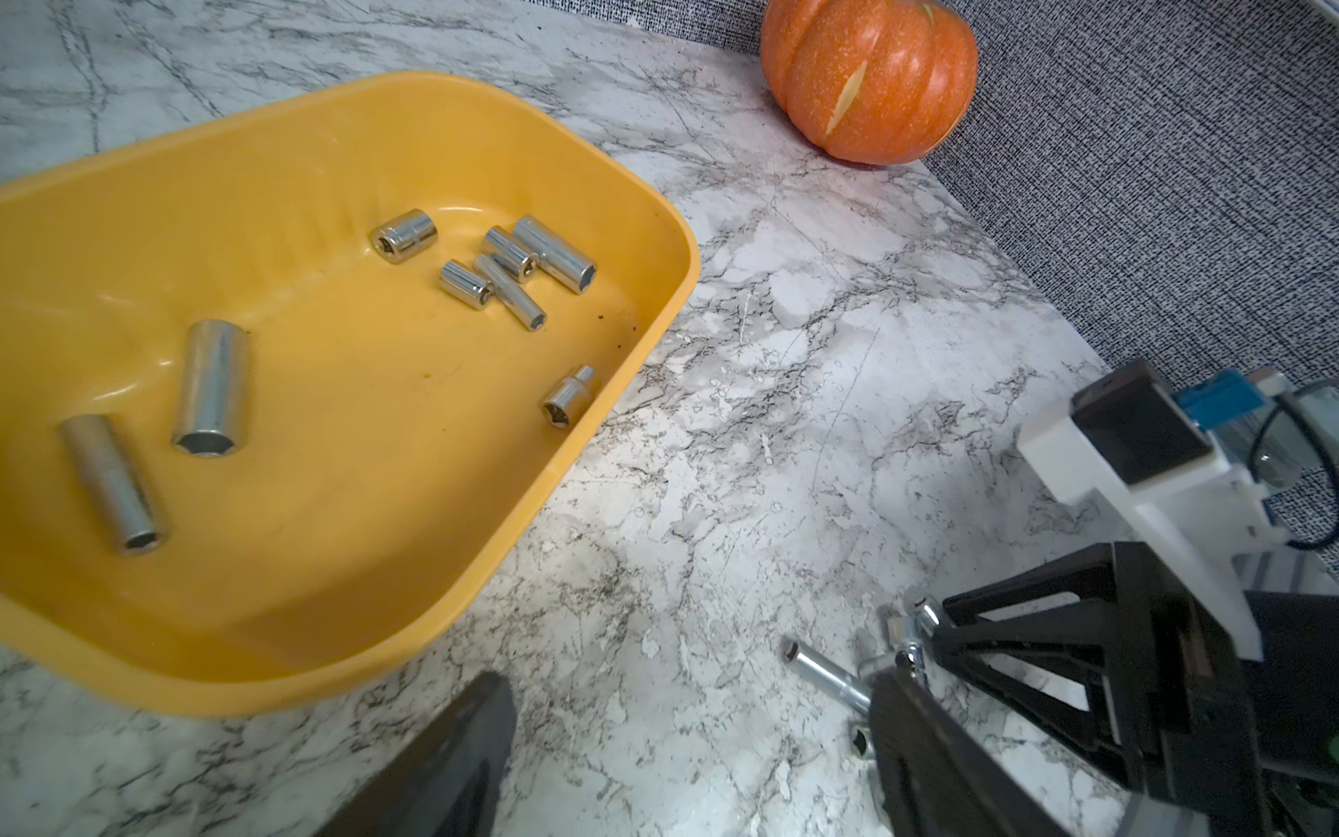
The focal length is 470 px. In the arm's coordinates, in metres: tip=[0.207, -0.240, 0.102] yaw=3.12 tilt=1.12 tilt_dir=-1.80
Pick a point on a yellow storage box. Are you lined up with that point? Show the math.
Yellow storage box: at (361, 433)
Where the gripper would land, going straight down: (586, 726)
Offset right in the picture ≈ -0.099 m
Offset up in the picture ≈ 0.088 m
Picture right, in the arm's axes = (cos(yaw), sin(yaw)) = (cos(3.12), sin(3.12)) = (-1.000, 0.022)
Picture up, in the arm's axes = (-sin(yaw), cos(yaw)) = (-0.022, -1.000)
Move = offset right × picture right + offset up × picture up = -0.099 × (-1.000, 0.022) + 0.088 × (-0.022, -1.000) = (0.097, -0.090) m
New position = tip + move = (0.207, -0.240) + (0.097, -0.090) = (0.304, -0.330) m
Distance to move = √(0.097² + (-0.090)²) = 0.132 m
Lined up (within 0.02 m)? 0.132 ≥ 0.02, so no
